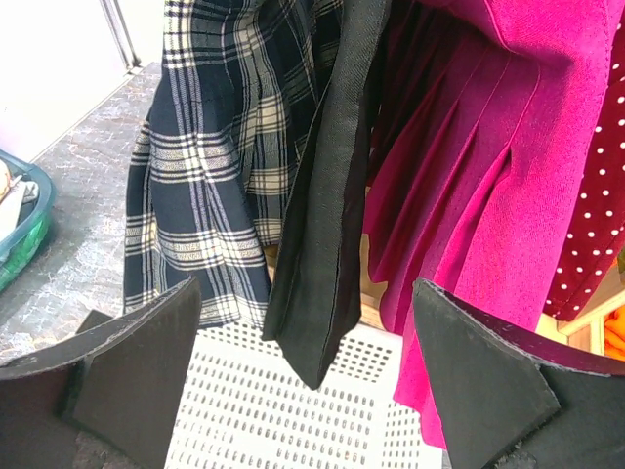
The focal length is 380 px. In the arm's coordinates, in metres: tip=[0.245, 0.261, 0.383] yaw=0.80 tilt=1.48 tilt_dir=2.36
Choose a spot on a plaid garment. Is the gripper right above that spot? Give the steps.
Plaid garment: pixel (248, 63)
Going straight down, the gripper lands at: (297, 431)
Gap right in the image ~ -0.046 m
Gap up in the image ~ 0.234 m
Image right, in the arm's axes = (cos(yaw), sin(yaw)) = (cos(0.80), sin(0.80)) = (0.697, 0.717)
Image up, in the arm's axes = (-sin(yaw), cos(yaw)) = (-0.717, 0.697)
Move = gap right * image right + gap up * image up = -0.046 * (0.697, 0.717) + 0.234 * (-0.717, 0.697) = (-0.200, 0.130) m
Target = tip + move = (0.245, 0.261) + (-0.200, 0.130) = (0.045, 0.391) m
Distance to move = sqrt((-0.200)**2 + 0.130**2) = 0.239 m
Lined up (within 0.02 m)? 0.239 >= 0.02, so no
